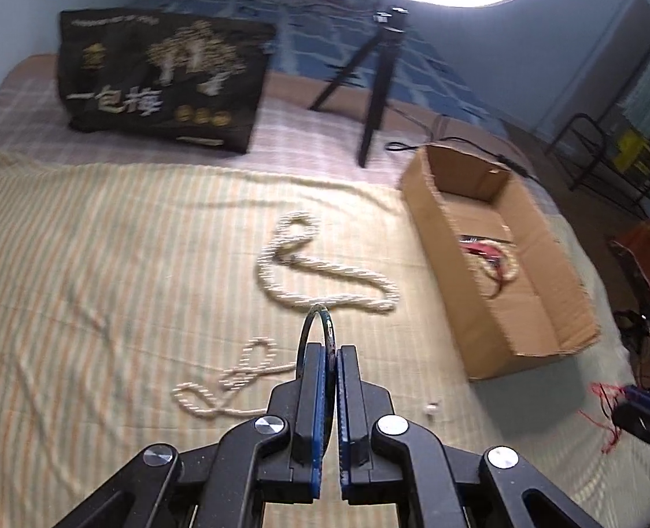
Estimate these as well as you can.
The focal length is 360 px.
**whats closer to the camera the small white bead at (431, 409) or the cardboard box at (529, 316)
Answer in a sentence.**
It looks like the small white bead is nearer.

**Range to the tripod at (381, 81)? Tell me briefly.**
0.391 meters or so.

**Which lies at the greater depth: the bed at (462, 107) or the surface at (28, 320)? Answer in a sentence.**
It would be the bed at (462, 107).

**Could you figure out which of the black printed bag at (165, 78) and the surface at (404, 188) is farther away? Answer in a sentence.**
The surface at (404, 188) is farther.

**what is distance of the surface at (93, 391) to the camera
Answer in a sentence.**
It's about 0.192 meters away.

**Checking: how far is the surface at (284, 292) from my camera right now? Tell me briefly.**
About 0.280 meters.

